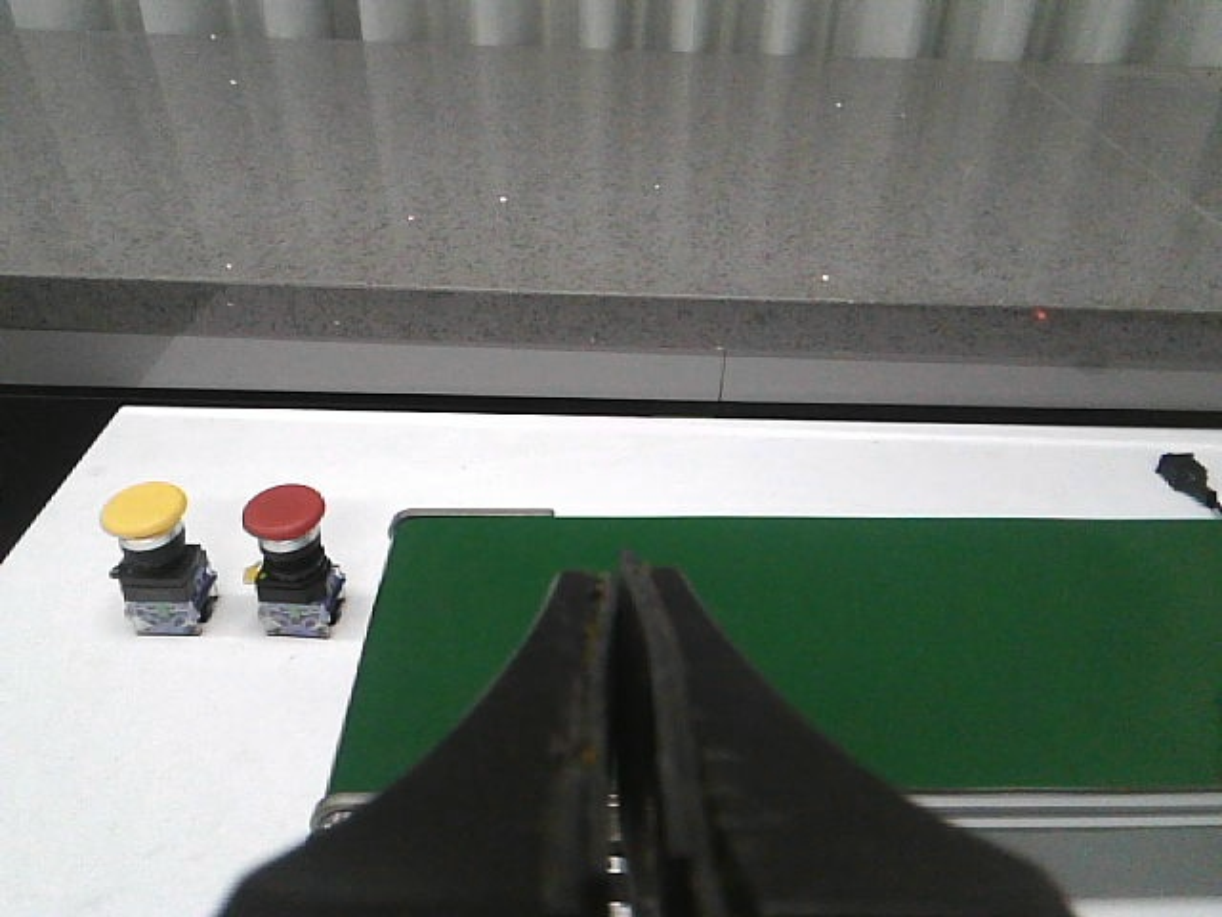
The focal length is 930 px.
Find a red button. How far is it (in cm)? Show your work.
Location: (287, 511)
Edges: (243, 511), (323, 511)
Apparent size = 323 - 243 = 80 px
True size ~ 3.7 cm
Distance = focal length * true size / apparent size = 930 * 3.7 / 80 = 43.0 cm
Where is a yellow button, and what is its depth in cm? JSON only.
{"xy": [142, 511], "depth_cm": 45.0}
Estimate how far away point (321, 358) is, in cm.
63.7
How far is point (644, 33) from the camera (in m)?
1.098
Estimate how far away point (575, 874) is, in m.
0.062
